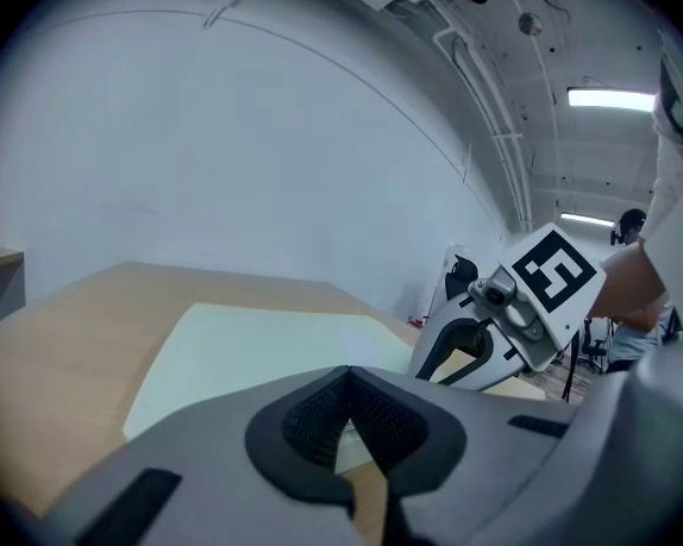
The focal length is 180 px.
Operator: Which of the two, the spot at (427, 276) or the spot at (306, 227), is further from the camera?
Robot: spot at (427, 276)
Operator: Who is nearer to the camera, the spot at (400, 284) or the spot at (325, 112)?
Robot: spot at (325, 112)
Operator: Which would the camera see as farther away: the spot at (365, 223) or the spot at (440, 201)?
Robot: spot at (440, 201)
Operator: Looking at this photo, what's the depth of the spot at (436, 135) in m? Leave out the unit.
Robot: 1.39
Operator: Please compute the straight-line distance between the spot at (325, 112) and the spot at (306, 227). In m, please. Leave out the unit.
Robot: 0.71
